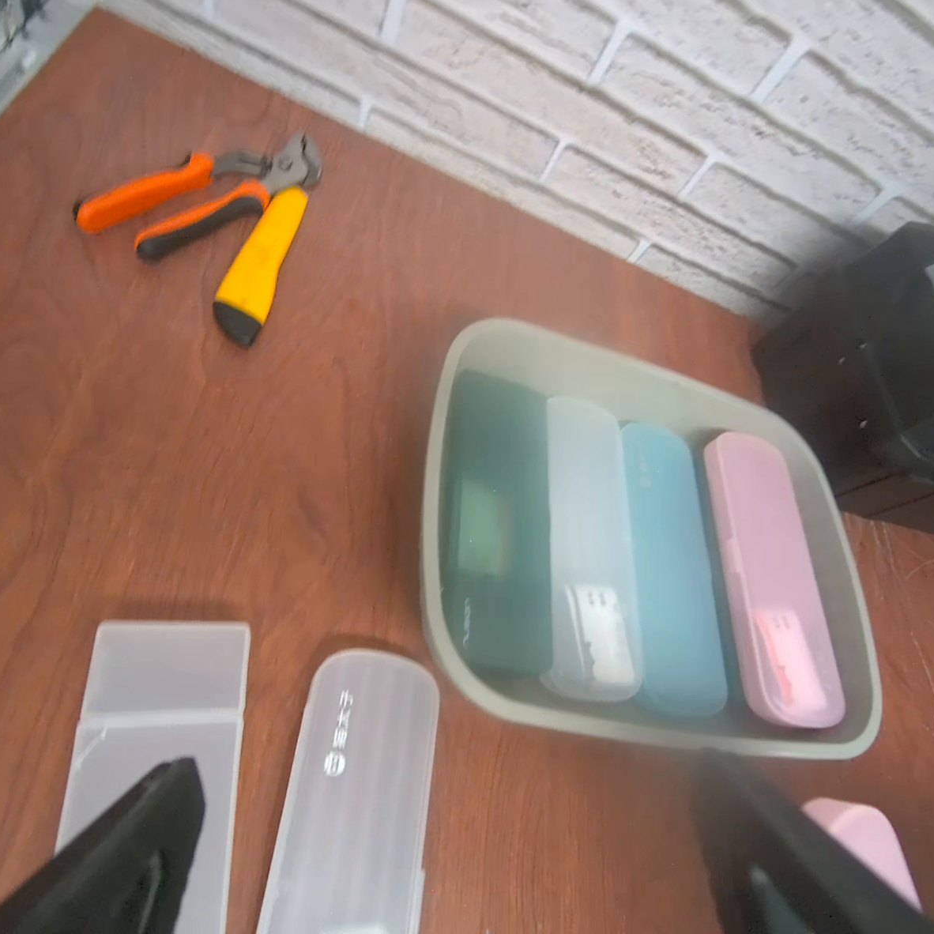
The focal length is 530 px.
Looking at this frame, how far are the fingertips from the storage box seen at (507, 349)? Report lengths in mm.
338
